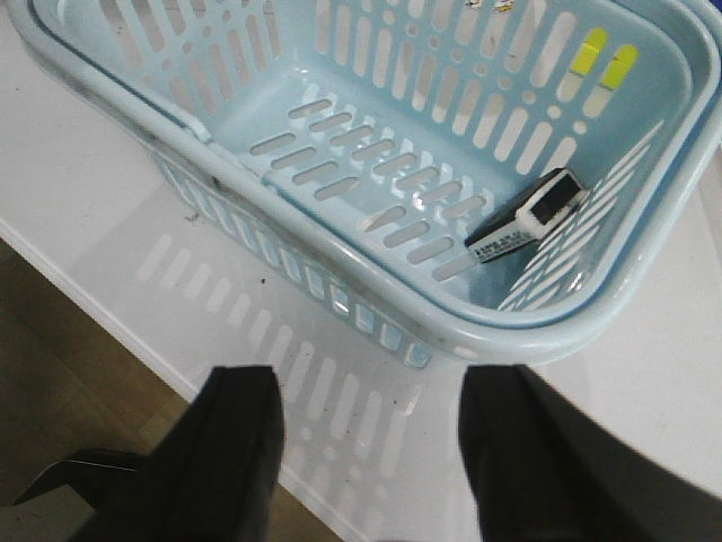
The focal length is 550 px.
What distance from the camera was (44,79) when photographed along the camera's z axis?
47.1cm

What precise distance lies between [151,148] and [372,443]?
0.228 meters

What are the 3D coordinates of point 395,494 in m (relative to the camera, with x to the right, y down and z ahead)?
(0.024, 0.147, 0.349)

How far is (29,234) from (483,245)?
0.329 meters

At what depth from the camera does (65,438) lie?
43.50 inches

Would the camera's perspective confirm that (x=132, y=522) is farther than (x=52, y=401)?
No

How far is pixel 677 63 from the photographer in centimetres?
28.5

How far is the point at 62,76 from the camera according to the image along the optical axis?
9.91 inches

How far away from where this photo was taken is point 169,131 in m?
0.231

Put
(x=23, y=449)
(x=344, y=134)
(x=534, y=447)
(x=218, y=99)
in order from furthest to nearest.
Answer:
(x=23, y=449) > (x=344, y=134) > (x=218, y=99) > (x=534, y=447)

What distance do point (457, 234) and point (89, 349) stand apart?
1.021 meters

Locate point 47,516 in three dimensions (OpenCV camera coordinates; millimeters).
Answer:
(-430, 359, 778)

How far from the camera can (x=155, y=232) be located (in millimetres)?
416

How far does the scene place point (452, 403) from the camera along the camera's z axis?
14.74 inches

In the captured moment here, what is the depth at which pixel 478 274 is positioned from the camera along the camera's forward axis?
0.404 metres

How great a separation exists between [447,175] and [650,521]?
39.2 centimetres

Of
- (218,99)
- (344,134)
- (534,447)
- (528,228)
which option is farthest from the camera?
(344,134)

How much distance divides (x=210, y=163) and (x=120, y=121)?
5.5cm

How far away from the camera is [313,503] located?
345mm

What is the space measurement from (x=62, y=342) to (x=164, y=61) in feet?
3.327

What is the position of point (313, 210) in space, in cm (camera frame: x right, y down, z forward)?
(-1.7, -1.9, 21.7)

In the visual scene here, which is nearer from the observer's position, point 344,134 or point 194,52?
point 194,52

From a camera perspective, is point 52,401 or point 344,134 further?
point 52,401
